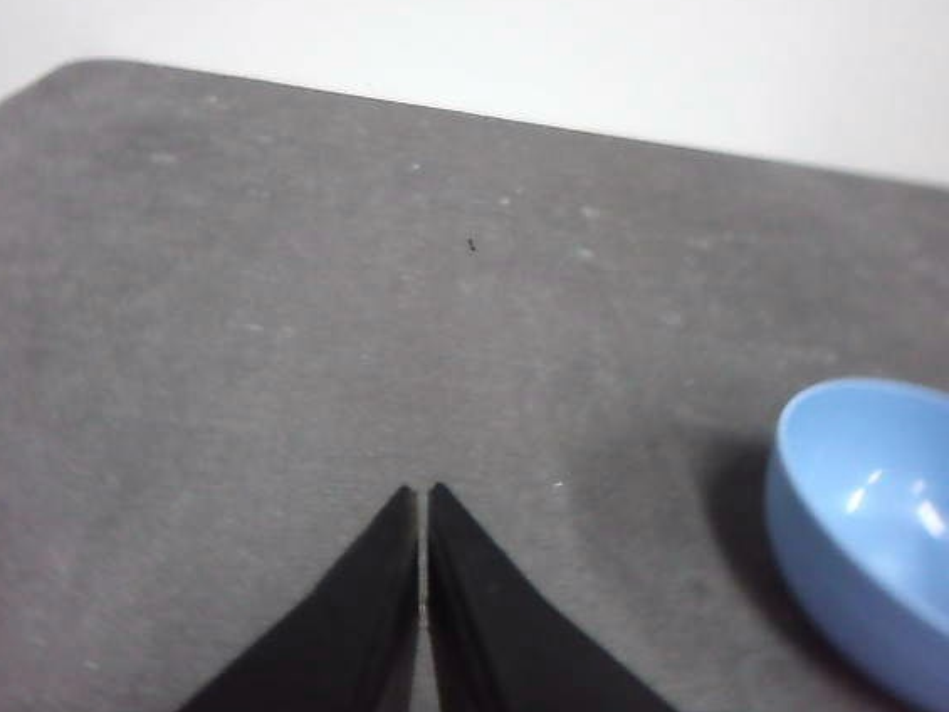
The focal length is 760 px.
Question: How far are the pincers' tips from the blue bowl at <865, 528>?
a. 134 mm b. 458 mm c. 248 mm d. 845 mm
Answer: c

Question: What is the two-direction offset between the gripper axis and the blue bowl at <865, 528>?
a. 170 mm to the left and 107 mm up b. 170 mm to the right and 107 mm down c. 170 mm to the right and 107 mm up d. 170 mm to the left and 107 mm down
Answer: b

